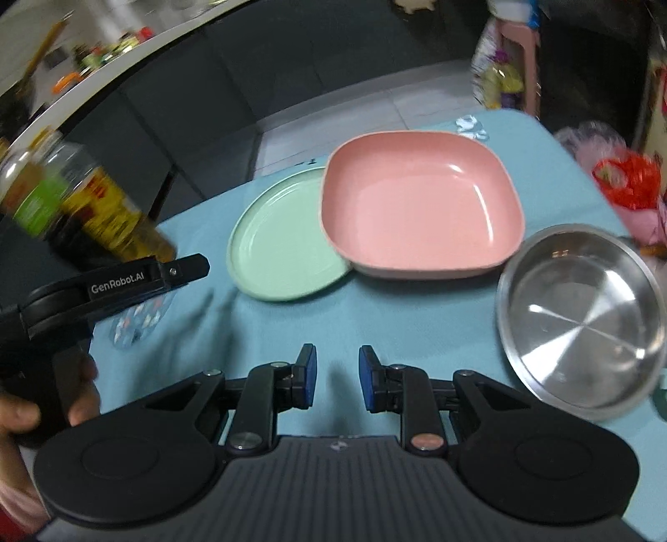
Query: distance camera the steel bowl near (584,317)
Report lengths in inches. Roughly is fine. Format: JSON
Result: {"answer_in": 6}
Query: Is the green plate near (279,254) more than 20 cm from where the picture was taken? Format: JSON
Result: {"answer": true}
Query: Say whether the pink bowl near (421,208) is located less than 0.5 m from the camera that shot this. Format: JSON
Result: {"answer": true}
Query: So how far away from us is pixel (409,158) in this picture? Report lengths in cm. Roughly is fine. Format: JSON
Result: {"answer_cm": 24}
